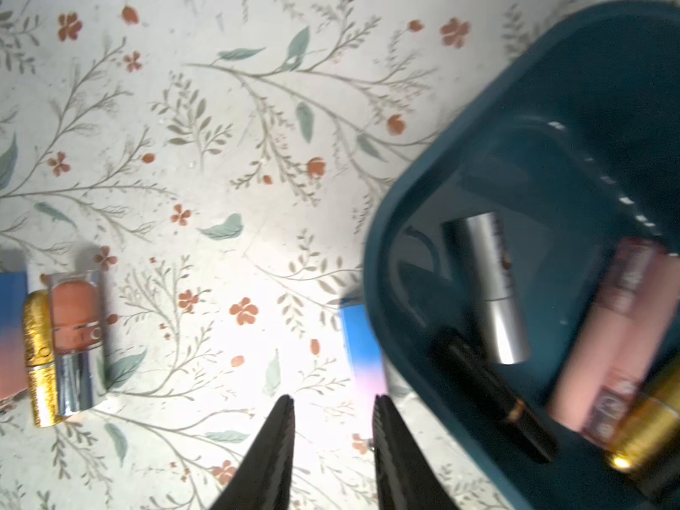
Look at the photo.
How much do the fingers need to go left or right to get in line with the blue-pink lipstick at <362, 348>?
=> right by 0.012 metres
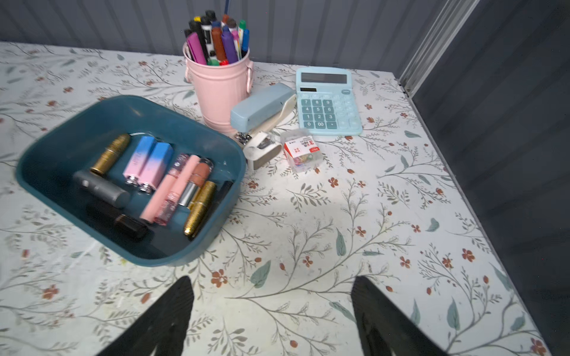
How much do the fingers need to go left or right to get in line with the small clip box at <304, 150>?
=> right by 0.041 metres
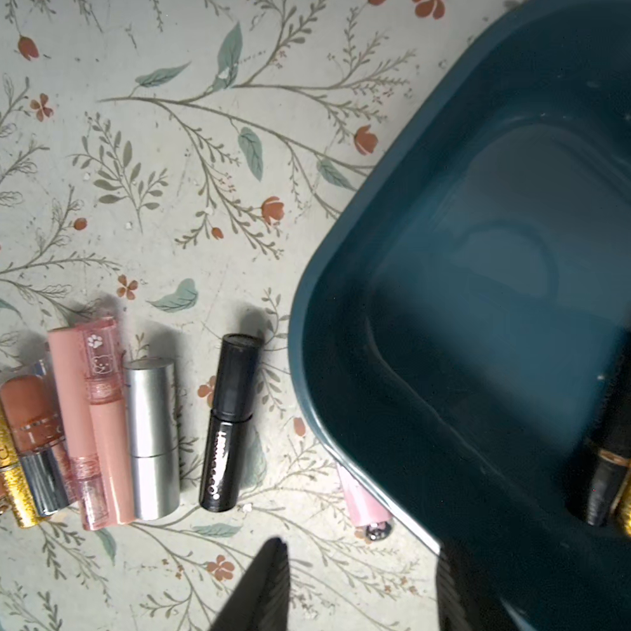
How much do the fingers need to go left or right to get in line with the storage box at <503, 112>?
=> right by 0.053 metres
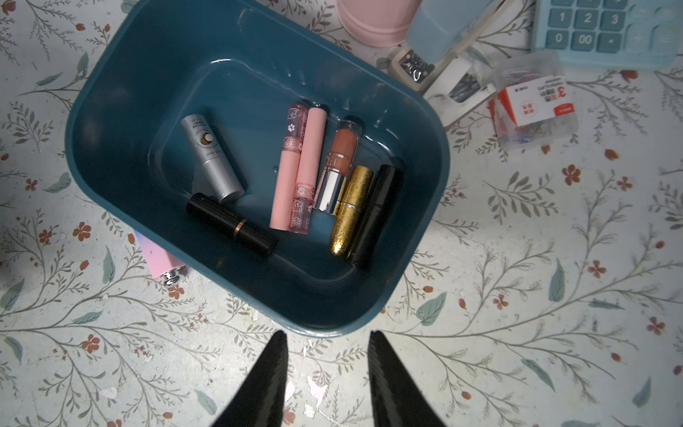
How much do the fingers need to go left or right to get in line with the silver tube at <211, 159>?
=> left by 0.103 metres
